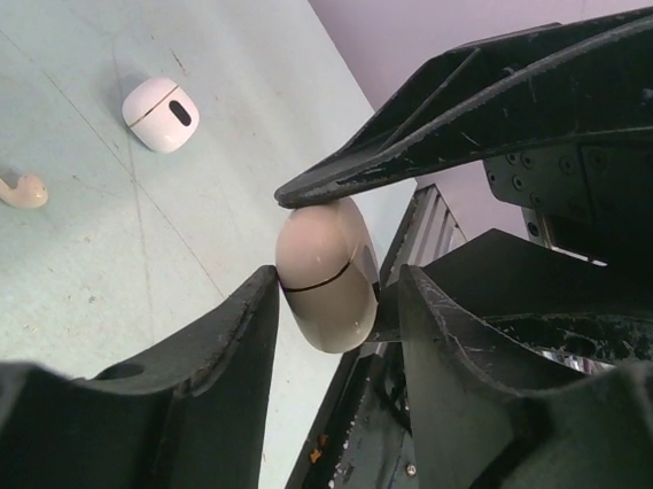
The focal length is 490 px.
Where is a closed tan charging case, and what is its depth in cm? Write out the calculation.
Pixel: (323, 265)
Edge pixels: (310, 207), (351, 350)
Size in pixels = sqrt((351 - 310)^2 + (350 - 207)^2) = 149 px
Physical size ≈ 4.4 cm
Distance = focal length * physical size / size in pixels = 490 * 4.4 / 149 = 14.5 cm
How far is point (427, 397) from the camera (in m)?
0.089
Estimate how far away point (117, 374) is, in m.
0.071
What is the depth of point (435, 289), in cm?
12.0
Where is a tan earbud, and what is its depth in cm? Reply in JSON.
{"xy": [30, 193], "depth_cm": 23.8}
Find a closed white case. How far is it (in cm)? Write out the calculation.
Pixel: (161, 114)
Edge pixels: (135, 88), (186, 139)
Size in pixels = sqrt((186 - 135)^2 + (139 - 88)^2) = 72 px
Physical size ≈ 4.4 cm
Distance = focal length * physical size / size in pixels = 490 * 4.4 / 72 = 29.9 cm
